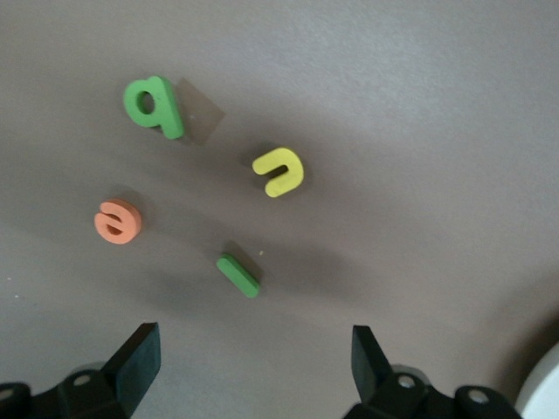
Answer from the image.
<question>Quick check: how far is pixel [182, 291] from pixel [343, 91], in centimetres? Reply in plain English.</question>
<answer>Best guess: 15.7 cm.</answer>
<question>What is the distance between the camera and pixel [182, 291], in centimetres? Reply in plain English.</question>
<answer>22.0 cm.</answer>
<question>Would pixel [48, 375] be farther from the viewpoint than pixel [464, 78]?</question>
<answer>yes</answer>
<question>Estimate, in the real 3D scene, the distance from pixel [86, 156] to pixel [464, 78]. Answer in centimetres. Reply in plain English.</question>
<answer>The distance is about 21.2 cm.</answer>
